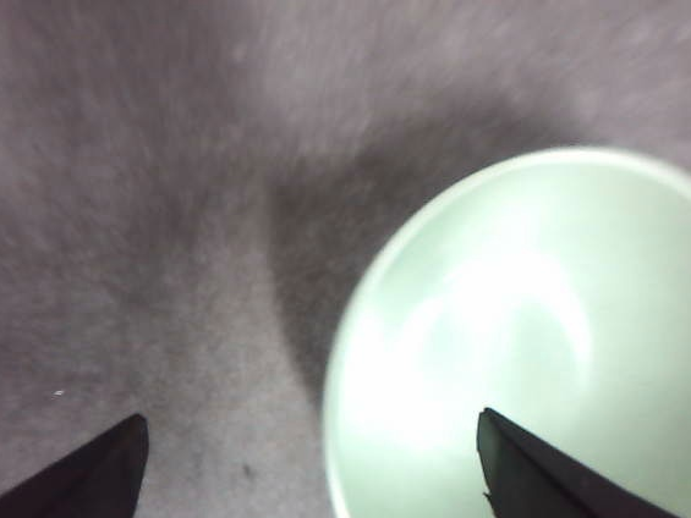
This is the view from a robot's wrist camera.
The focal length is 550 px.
[request] State the lateral offset of the green bowl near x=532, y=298 with respect to the gripper tips. Report lengths in inches.
[reply] right: 2.8
[request] The green bowl is how far from the camera? Report lengths in inches.
[reply] 7.3
